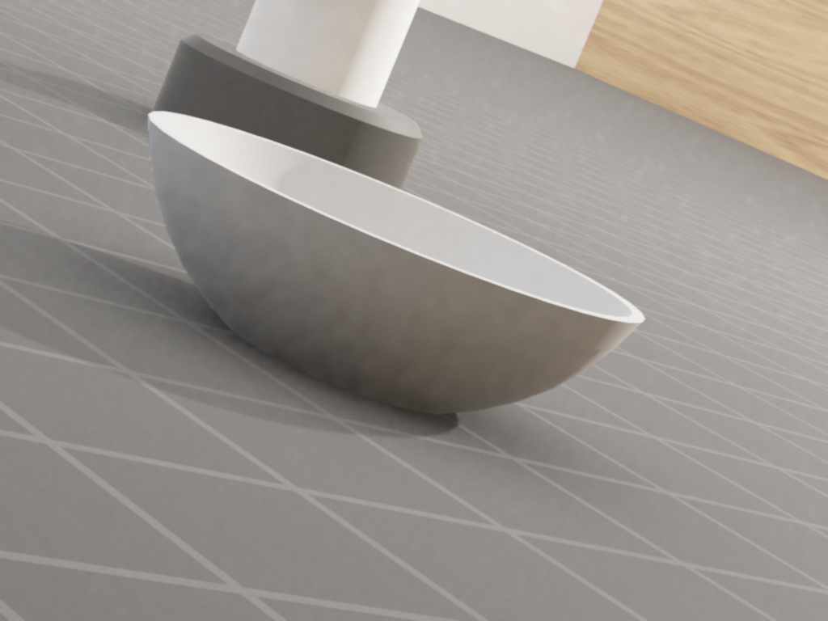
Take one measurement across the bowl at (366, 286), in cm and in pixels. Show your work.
True span ≈ 9.9 cm
Opposite edges: (158, 200), (577, 374)
Span in the image = √((577 − 158)² + (374 − 200)²) = 454 px
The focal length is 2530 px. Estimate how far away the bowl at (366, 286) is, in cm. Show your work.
Depth = focal length × true span ÷ span in the image = 2530 × 9.9 ÷ 454 = 55.2 cm
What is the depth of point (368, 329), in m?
0.527
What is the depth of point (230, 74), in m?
0.889
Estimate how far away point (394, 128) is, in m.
0.903
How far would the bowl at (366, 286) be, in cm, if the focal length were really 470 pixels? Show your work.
Depth = focal length × true span ÷ span in the image = 470 × 9.9 ÷ 454 = 10.2 cm
